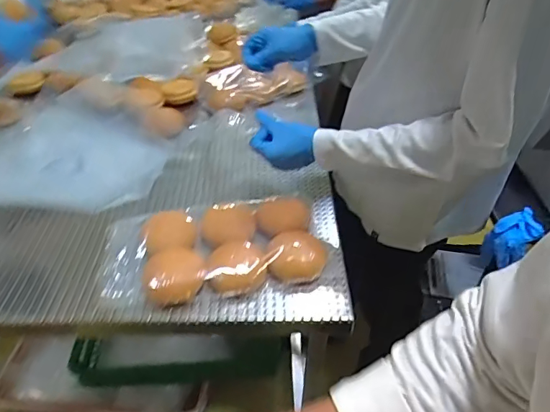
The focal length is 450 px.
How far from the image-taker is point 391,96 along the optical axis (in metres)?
0.676

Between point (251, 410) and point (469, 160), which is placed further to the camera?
point (251, 410)

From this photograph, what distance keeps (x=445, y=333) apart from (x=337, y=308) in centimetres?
29.1

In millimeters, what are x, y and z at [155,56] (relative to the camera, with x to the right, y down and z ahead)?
(-369, -460, 1379)

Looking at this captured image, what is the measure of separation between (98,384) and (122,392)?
7.2 cm

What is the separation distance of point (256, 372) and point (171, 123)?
0.750 metres

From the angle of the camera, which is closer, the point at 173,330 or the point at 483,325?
the point at 483,325

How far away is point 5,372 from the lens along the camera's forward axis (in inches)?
50.95

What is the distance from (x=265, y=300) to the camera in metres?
0.685

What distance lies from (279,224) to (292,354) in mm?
650

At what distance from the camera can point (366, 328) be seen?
1343 millimetres

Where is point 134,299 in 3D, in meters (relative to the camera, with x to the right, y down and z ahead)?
(-0.206, 0.136, 0.655)

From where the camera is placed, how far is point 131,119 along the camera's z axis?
1003 millimetres

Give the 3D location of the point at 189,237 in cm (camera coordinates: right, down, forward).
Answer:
(-14.5, 5.3, 76.0)

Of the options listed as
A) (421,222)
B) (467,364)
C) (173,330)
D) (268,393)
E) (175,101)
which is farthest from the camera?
(268,393)

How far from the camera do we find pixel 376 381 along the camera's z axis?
0.402 meters

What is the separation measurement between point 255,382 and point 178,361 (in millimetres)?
235

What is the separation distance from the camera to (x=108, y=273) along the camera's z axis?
2.165 ft

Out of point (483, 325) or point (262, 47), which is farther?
point (262, 47)

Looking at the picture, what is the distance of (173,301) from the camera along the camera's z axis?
0.684 m

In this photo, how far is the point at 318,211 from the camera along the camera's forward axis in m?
0.853

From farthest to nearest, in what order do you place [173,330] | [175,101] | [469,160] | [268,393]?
[268,393]
[175,101]
[173,330]
[469,160]

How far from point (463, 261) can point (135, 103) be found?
106.6 centimetres
